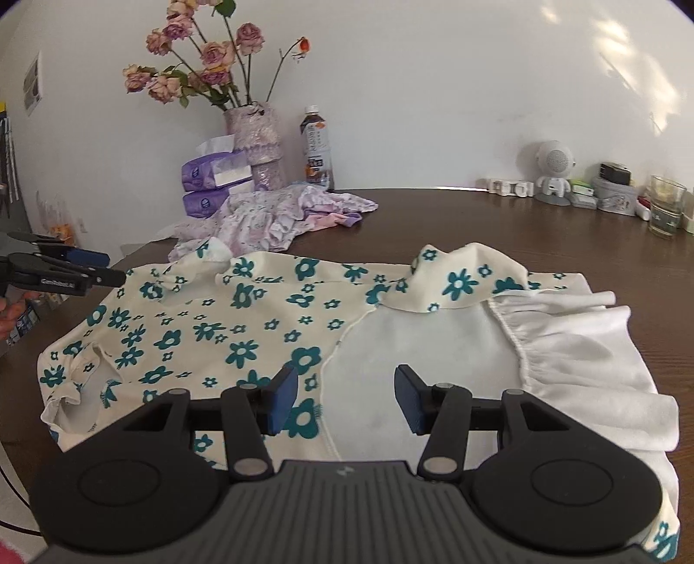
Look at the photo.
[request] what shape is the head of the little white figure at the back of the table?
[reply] round
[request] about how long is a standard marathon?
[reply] a marathon is about 42.2 kilometres long.
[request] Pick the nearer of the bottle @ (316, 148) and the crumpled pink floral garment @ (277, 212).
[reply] the crumpled pink floral garment
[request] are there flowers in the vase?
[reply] yes, there are
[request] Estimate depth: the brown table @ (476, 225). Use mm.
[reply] approximately 466 millimetres
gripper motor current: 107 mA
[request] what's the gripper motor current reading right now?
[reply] the gripper motor current is 107 mA.
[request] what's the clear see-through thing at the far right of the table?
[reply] a drinking glass
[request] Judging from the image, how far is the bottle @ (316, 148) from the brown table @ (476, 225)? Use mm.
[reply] approximately 398 millimetres
